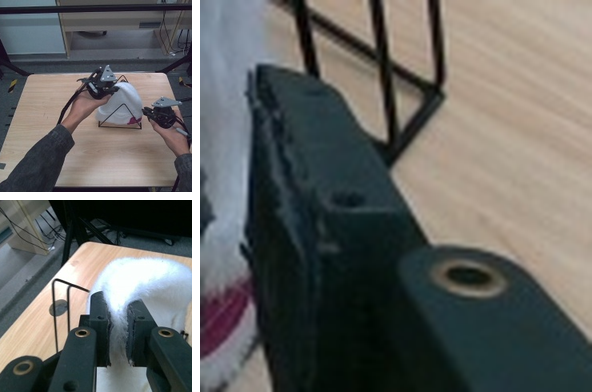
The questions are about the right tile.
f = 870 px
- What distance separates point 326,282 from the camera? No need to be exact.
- Approx. 8 cm.
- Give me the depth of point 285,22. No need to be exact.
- Approx. 29 cm.
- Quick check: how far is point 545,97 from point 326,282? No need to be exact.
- Approx. 24 cm.
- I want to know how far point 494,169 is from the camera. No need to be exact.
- Approx. 28 cm.
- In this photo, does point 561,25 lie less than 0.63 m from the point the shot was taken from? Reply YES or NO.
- YES.
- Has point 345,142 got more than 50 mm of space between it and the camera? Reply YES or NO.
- YES.
